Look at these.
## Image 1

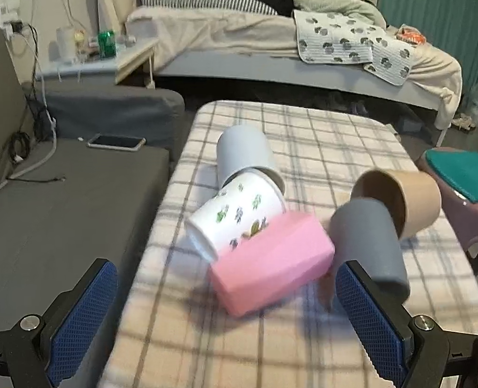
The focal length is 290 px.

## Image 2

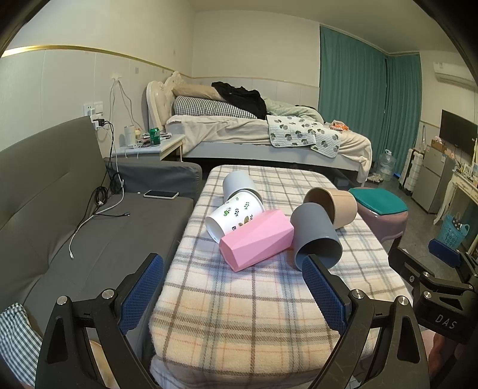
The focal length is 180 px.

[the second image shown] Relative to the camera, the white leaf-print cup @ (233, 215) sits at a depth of 277mm.
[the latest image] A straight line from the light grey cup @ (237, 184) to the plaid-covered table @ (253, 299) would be 206mm long.
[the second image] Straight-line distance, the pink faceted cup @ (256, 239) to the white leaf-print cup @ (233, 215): 61mm.
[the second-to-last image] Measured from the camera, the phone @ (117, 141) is 775mm away.
